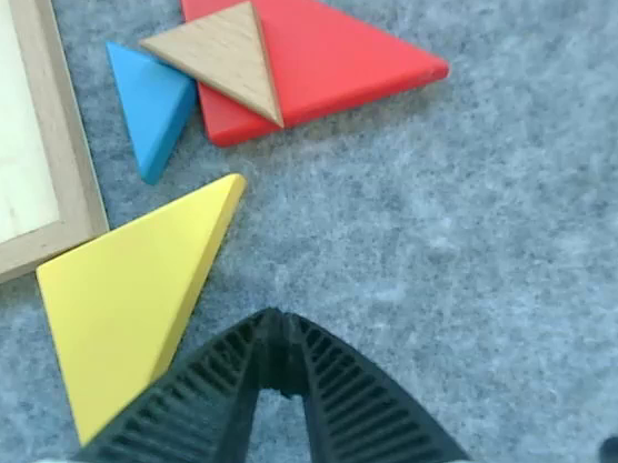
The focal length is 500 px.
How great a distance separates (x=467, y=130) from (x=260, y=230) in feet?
0.212

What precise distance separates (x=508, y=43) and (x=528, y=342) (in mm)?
81

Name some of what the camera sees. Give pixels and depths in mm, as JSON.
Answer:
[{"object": "wooden triangle", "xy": [223, 58], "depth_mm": 141}, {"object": "light blue triangle", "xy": [151, 100], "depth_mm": 150}, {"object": "red triangle", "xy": [325, 58], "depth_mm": 140}, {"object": "yellow triangle", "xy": [129, 295], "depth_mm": 142}]

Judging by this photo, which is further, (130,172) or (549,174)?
(130,172)

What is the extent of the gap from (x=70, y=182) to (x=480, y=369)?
0.128 meters

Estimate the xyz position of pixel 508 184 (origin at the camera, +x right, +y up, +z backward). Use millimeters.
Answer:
(53, 12, -133)

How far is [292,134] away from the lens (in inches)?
5.86

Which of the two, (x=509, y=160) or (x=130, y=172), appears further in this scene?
(x=130, y=172)

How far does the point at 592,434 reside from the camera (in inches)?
4.76

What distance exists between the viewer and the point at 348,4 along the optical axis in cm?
15.0

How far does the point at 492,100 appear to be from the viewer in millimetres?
137

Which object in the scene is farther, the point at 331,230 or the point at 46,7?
the point at 46,7

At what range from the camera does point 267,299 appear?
0.143 metres

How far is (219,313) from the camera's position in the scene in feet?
0.478

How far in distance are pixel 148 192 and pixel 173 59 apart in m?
0.041

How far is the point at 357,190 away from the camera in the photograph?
0.142m

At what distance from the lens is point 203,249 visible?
0.457 ft

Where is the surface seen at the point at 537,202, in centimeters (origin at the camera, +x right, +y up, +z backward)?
(6.0, 0.8, -13.1)
